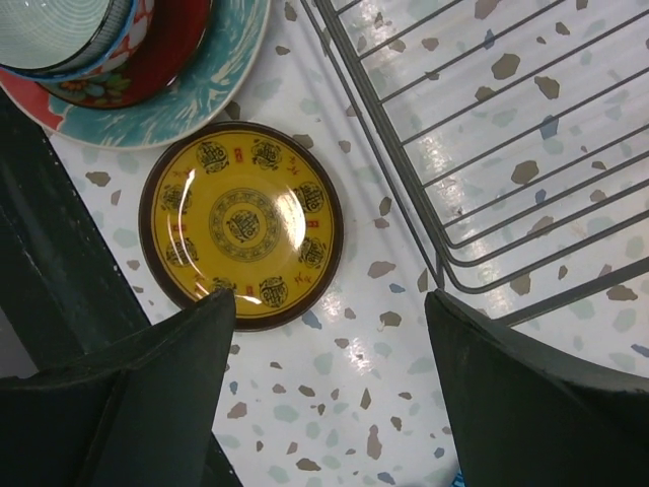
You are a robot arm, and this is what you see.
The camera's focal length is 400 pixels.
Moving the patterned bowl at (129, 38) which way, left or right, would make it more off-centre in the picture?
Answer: left
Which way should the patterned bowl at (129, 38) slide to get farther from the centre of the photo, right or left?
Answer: left
